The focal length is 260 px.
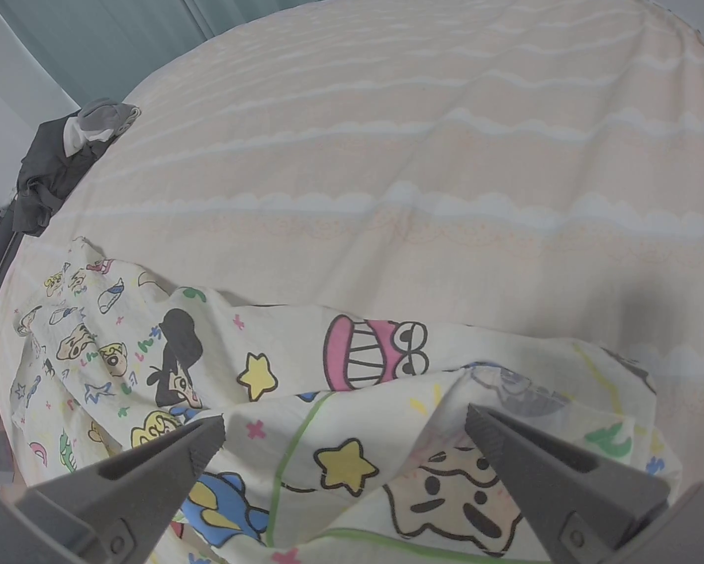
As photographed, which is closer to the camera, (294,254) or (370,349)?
(370,349)

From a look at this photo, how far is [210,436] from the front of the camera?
0.241ft

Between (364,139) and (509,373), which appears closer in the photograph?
(509,373)

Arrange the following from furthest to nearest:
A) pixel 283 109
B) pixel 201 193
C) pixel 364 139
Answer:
pixel 283 109 → pixel 201 193 → pixel 364 139

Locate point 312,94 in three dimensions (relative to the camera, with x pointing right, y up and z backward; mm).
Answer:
(-39, 193, -228)

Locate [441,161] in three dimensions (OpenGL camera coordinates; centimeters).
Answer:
(5.5, 7.4, -14.5)

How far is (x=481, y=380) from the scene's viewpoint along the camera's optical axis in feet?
0.270

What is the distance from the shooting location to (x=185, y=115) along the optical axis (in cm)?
31.6

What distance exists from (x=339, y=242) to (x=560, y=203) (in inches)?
5.00

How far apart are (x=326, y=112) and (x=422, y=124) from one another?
0.296 feet

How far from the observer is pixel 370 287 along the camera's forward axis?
11.6 centimetres

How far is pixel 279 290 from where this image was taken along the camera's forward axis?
13.5 centimetres

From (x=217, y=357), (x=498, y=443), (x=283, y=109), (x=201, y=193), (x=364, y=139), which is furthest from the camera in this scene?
(x=283, y=109)

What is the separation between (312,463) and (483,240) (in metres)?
0.126

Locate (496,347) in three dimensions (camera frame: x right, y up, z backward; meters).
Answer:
(0.057, -0.025, -0.091)

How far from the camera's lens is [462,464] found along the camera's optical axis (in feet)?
0.254

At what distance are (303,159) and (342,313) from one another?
0.130m

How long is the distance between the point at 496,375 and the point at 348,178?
0.138 meters

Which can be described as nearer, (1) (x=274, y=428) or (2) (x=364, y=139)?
(1) (x=274, y=428)

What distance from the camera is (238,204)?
0.176 meters

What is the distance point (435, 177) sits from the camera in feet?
0.462

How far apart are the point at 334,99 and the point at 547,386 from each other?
26.4 centimetres

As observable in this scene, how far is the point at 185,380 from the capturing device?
0.122 m
